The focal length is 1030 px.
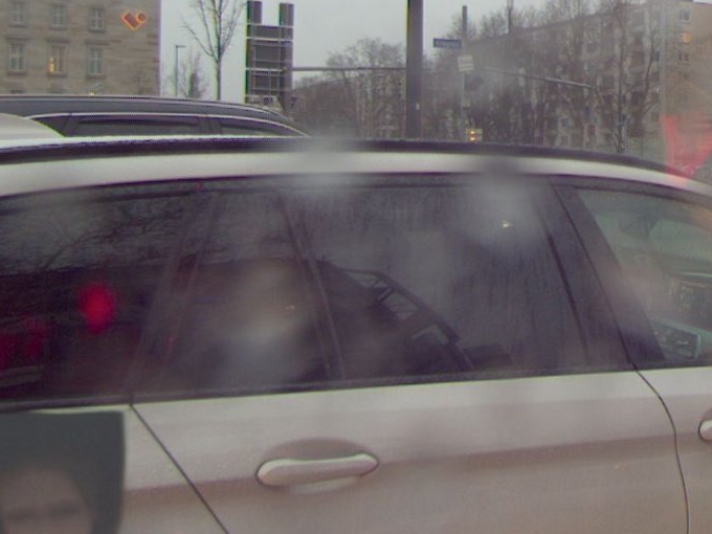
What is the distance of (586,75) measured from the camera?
51601 millimetres

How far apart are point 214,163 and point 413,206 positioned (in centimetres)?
45

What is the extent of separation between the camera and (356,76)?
227cm

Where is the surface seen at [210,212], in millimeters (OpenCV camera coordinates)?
(-283, -108, 2128)

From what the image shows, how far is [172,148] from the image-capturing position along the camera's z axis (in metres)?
2.12

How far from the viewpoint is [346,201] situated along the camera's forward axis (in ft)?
7.30

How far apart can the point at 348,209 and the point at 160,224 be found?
37cm

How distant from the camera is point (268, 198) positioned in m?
2.15

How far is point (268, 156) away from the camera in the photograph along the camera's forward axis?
2.15 meters

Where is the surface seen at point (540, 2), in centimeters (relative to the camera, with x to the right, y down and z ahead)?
(414, -570, 2258)

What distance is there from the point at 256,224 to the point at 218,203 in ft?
0.27

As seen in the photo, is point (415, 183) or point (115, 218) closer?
point (115, 218)

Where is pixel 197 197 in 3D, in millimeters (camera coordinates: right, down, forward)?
(-308, -135, 2113)

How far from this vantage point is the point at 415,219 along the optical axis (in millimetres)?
2260

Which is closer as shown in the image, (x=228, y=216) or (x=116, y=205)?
(x=116, y=205)

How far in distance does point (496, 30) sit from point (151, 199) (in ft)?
71.5

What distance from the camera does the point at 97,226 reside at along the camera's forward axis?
2.06 m

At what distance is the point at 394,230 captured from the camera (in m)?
2.29

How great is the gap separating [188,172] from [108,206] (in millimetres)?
163

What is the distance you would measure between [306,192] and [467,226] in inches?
15.5
